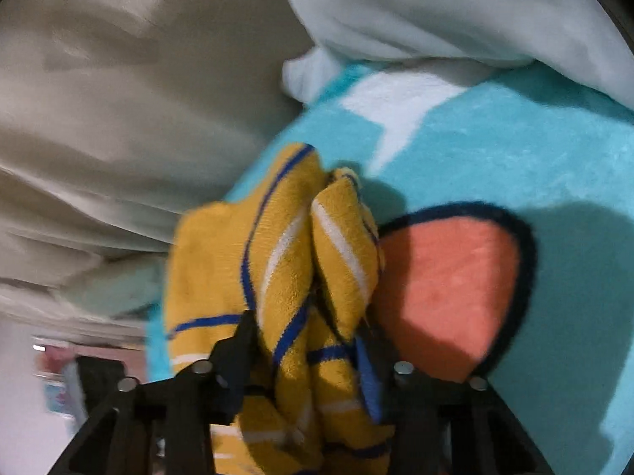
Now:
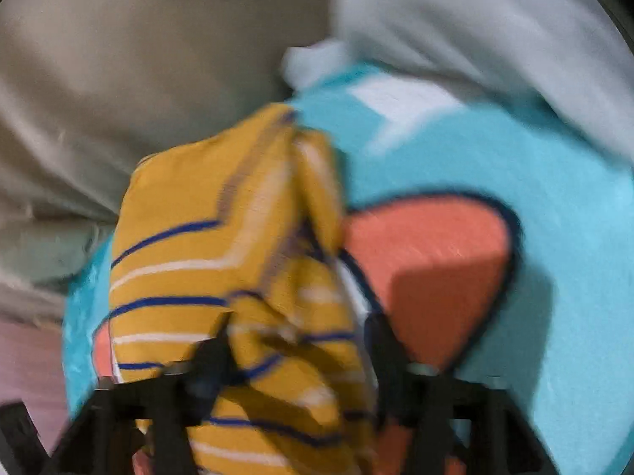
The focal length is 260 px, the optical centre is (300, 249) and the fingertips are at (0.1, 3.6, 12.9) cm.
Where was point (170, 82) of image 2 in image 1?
[181, 133]
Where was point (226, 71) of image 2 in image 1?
[228, 107]
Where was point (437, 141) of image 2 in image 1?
[436, 144]
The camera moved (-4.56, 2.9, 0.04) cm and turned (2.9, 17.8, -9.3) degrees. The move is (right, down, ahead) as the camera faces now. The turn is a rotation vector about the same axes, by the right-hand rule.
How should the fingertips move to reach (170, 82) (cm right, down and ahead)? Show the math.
Same point in image 1: (181, 133)
Lens distortion: too large to triangulate
Depth by eye ~ 20.7 cm
Right of the camera ~ -13.8 cm
Down from the camera ~ -17.7 cm
From the fingertips = (right, down, depth) - fingertips = (-13.8, -17.7, 20.7) - (0.1, 3.6, 12.9) = (-13.9, -21.3, 7.8) cm
Between the fingers? no
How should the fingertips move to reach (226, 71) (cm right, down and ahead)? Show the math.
Same point in image 1: (228, 107)
Lens distortion: too large to triangulate
Depth by eye ~ 21.8 cm
Right of the camera ~ -7.8 cm
Down from the camera ~ -18.7 cm
From the fingertips = (right, down, depth) - fingertips = (-7.8, -18.7, 21.8) - (0.1, 3.6, 12.9) = (-7.9, -22.3, 8.9) cm
Between the fingers? no
